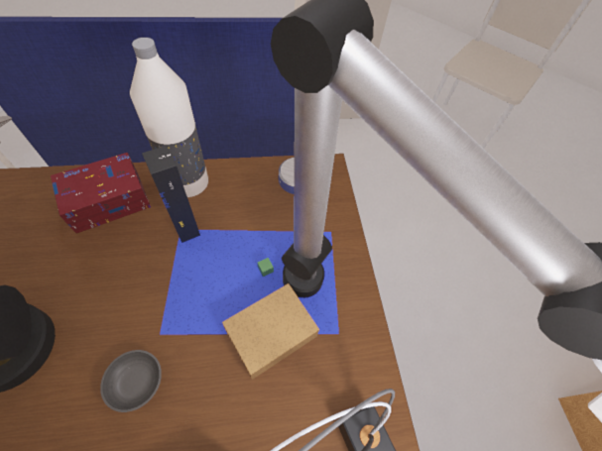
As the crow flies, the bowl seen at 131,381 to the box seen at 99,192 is 344 mm.
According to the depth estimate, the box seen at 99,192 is 657 mm from the camera.
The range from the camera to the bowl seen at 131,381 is 544 mm.
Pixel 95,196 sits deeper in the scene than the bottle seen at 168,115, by 86 mm.
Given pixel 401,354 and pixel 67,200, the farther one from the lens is pixel 401,354.
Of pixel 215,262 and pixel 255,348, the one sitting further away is pixel 215,262.
